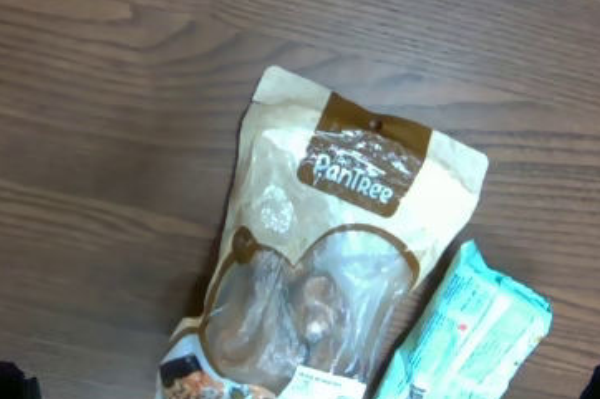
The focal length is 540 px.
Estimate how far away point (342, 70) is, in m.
0.345
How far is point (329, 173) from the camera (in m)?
0.331
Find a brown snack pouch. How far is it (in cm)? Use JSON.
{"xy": [357, 184], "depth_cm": 33.5}
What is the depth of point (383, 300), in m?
0.346
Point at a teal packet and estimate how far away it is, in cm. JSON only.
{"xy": [481, 326], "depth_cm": 33.7}
